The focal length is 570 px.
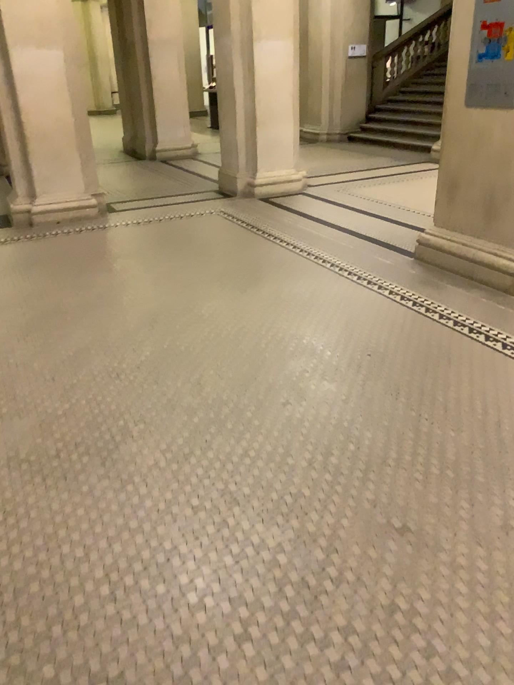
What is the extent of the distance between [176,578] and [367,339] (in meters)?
1.96

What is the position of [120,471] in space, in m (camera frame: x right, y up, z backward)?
(-0.55, -0.55, -2.32)

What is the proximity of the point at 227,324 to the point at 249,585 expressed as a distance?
2.05 m

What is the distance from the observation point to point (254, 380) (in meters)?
2.96

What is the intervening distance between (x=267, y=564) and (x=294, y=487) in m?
0.40

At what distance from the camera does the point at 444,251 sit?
4441 millimetres

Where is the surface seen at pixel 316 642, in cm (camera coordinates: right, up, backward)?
(17, -86, -160)

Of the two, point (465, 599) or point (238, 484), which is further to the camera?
point (238, 484)

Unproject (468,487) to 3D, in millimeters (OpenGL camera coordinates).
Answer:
(809, -578, -2168)

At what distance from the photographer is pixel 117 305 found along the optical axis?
400 cm

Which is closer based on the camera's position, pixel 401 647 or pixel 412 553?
pixel 401 647

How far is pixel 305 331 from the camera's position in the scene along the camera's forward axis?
11.5ft

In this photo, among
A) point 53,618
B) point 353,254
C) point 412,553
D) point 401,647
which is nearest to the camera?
point 401,647

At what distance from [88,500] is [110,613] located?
0.54 meters

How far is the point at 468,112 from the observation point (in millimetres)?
3904

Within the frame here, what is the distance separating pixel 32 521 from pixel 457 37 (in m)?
3.89

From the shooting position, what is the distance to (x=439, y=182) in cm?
429

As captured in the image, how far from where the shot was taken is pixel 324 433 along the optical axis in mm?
2521

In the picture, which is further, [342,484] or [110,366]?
[110,366]

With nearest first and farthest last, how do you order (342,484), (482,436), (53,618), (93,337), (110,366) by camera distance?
(53,618) → (342,484) → (482,436) → (110,366) → (93,337)

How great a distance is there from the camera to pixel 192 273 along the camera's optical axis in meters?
4.59

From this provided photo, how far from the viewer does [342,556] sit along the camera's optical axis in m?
1.88

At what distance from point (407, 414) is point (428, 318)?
120cm
